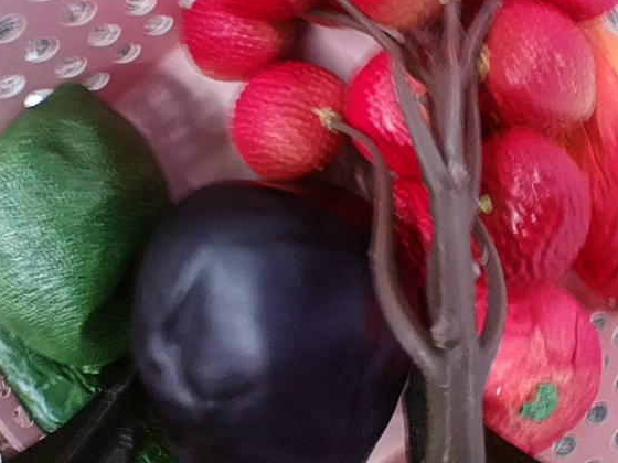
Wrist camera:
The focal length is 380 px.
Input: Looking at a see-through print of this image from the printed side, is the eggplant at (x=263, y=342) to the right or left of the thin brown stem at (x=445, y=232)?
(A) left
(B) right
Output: A
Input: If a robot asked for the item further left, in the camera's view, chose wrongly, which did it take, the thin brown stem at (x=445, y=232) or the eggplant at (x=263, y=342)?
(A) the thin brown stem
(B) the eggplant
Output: A
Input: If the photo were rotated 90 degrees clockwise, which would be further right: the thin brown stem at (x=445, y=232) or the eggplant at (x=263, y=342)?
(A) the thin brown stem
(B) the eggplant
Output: A
